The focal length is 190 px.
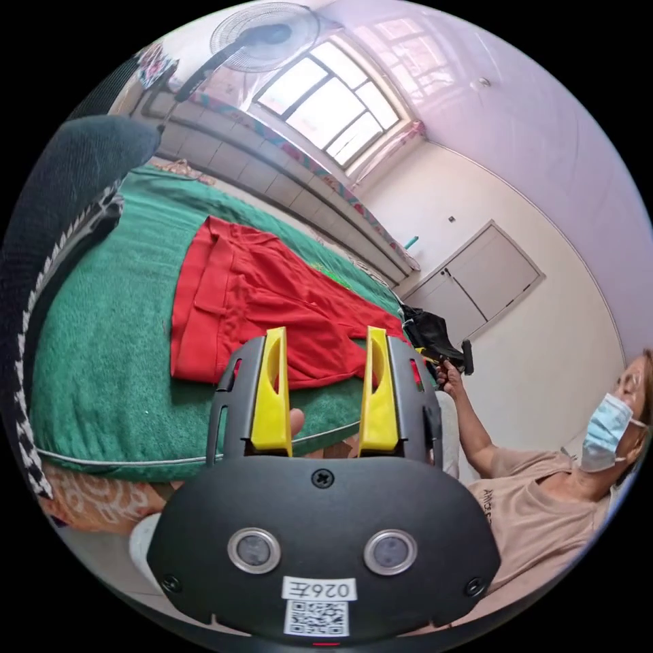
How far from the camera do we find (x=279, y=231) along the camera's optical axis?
2.587 feet

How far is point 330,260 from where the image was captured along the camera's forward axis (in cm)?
104.1

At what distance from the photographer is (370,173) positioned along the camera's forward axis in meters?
3.65

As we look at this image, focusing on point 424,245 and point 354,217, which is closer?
point 354,217

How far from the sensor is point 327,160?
3171 mm

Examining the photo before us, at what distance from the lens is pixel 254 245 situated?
21.00 inches

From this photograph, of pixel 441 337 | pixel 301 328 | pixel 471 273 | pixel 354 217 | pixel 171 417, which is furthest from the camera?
pixel 471 273

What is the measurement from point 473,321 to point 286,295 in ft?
11.41

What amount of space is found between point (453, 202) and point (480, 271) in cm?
156.8

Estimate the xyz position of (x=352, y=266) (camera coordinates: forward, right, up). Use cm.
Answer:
(125.1, 15.7, 45.1)

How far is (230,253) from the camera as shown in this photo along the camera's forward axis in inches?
16.65

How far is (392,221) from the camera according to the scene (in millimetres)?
3754

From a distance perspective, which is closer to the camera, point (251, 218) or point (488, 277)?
point (251, 218)

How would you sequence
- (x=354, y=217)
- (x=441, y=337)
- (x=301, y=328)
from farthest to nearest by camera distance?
(x=354, y=217) → (x=441, y=337) → (x=301, y=328)

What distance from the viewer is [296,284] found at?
530 mm

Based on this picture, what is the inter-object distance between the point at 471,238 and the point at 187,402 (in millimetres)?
4181

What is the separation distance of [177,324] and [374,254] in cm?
289.3

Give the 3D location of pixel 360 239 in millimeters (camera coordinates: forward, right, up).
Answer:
(2387, 421, 1259)

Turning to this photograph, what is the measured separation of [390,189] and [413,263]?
2187 millimetres

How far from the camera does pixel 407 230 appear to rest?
3.54 metres

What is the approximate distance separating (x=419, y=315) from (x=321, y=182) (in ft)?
5.06

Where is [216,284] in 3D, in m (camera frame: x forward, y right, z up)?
(0.348, -0.231, 0.101)
